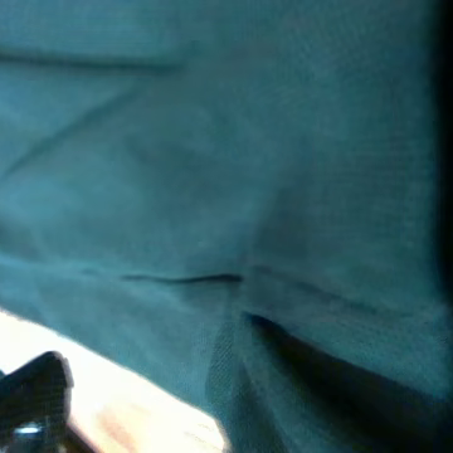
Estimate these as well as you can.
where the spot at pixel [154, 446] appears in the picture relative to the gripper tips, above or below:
Below
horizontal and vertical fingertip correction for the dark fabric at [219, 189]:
Left 0.00 m and up 0.04 m
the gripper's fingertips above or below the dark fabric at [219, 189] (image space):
Below
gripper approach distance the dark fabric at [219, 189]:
0.03 m
